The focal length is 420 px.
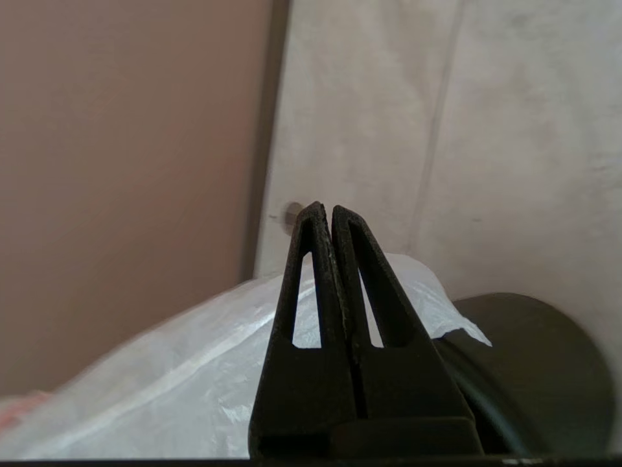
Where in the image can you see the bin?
(535, 363)

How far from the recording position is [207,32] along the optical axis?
0.616 meters

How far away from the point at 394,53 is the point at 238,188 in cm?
34.2

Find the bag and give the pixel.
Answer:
(172, 389)

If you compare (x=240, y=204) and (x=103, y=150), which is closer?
(x=103, y=150)

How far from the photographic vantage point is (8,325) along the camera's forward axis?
0.548 m

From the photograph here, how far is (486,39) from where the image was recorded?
450mm

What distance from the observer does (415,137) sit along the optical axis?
0.518m

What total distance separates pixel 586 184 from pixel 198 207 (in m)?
0.536

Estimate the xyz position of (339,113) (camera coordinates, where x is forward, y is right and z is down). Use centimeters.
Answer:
(60.1, 4.1, -17.3)

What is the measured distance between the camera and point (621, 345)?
385mm

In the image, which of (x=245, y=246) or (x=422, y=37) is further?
(x=245, y=246)

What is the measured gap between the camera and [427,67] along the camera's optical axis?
501 millimetres

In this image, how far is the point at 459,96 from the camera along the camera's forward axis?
0.476 m

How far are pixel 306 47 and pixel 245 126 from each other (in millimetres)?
162

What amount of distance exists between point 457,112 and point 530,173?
0.108 meters

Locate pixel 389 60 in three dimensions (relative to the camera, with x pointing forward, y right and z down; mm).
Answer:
(537, 100, -222)

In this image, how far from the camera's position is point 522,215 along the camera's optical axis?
43.8cm
